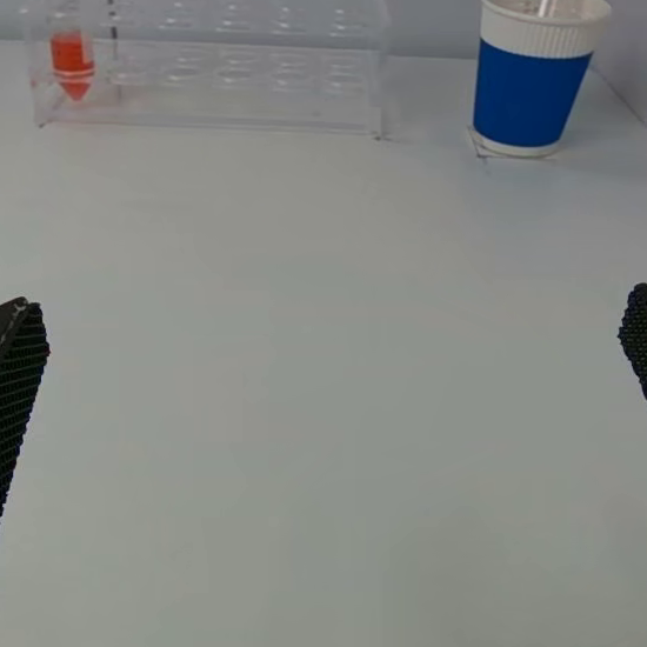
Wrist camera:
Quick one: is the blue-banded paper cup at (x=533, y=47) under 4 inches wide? Yes.
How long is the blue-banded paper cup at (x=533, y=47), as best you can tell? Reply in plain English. Roughly 3.5 inches.
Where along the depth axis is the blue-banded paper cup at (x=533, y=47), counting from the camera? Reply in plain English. The depth is 17.8 inches.
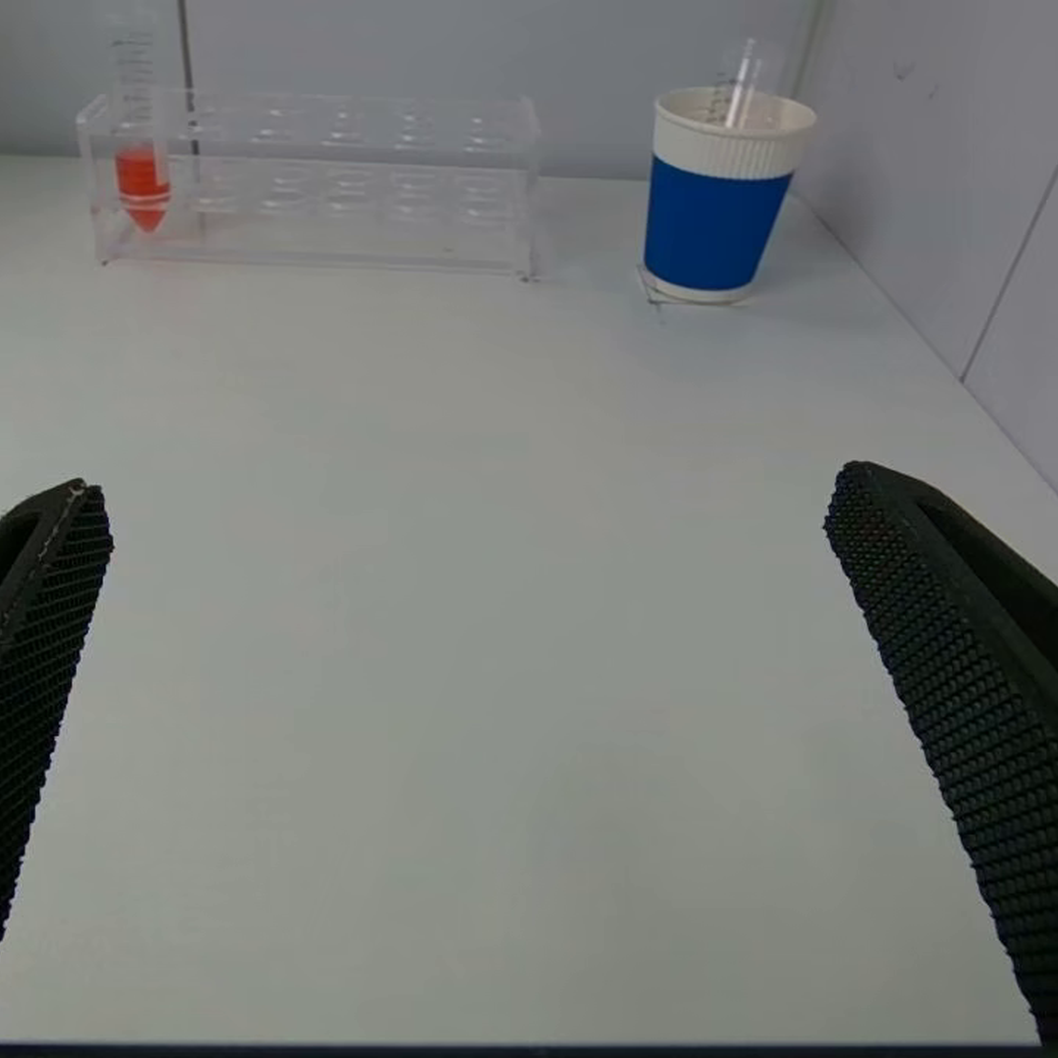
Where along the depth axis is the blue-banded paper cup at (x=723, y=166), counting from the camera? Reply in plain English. The depth is 17.8 inches.
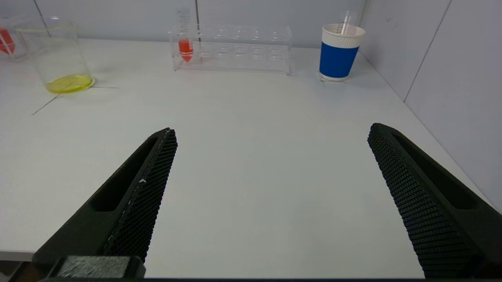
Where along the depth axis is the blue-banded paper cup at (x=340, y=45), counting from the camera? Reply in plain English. The depth is 17.8 inches.
